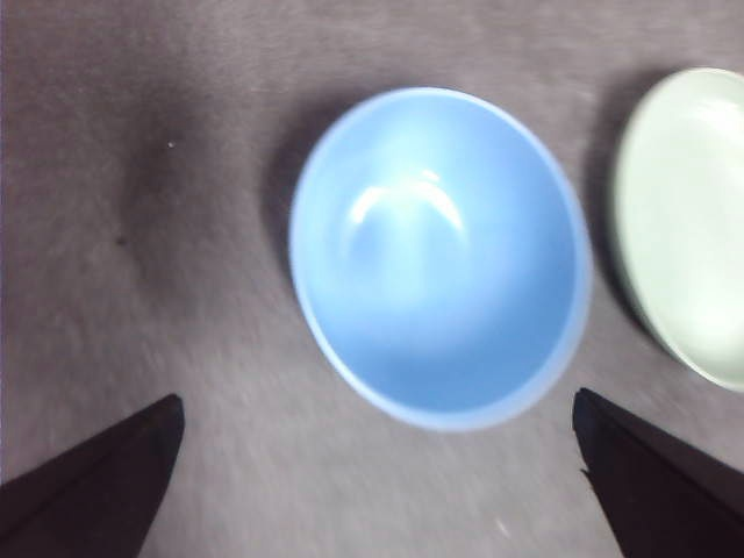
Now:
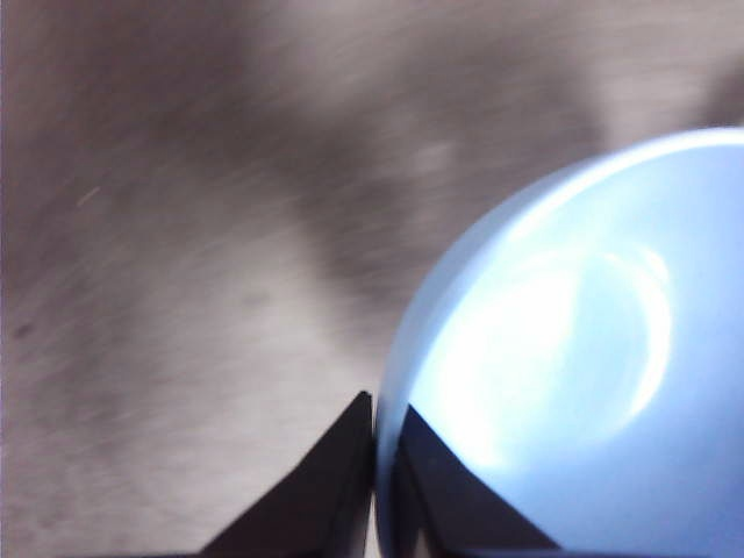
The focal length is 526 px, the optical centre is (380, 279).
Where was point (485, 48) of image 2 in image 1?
[449, 57]
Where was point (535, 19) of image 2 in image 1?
[482, 40]
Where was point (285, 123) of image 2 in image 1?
[313, 101]
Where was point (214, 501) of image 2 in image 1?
[266, 390]
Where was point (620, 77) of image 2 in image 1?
[545, 81]
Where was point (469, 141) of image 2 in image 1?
hidden
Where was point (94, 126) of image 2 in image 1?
[180, 96]
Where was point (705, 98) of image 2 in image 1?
[608, 98]
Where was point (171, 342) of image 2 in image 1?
[232, 257]
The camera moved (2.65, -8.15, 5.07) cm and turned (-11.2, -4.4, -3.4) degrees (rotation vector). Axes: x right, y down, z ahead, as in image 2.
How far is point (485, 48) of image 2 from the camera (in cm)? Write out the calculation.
In image 1: (449, 57)
Lens distortion: small
With the camera's turn undone = (449, 57) rotated by (11.2, 4.4, 3.4) degrees = (519, -75)
Parallax in y = -75 − 48 = -123 px
Pixels from centre = -75 − 279 = -354 px
Depth = (focal length × move down − pixels from centre × move ahead) ÷ parallax = (526 × (-8.15) − (-354) × 5.07) ÷ (-123) = (-4286.9 − (-1794.78)) ÷ (-123) = -2492.12 ÷ (-123) = 20.3 cm
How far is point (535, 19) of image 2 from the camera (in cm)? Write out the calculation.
In image 1: (482, 40)
Lens distortion: small
With the camera's turn undone = (482, 40) rotated by (11.2, 4.4, 3.4) degrees = (559, -96)
Parallax in y = -96 − 19 = -115 px
Pixels from centre = -96 − 279 = -375 px
Depth = (focal length × move down − pixels from centre × move ahead) ÷ parallax = (526 × (-8.15) − (-375) × 5.07) ÷ (-115) = (-4286.9 − (-1901.25)) ÷ (-115) = -2385.65 ÷ (-115) = 20.7 cm
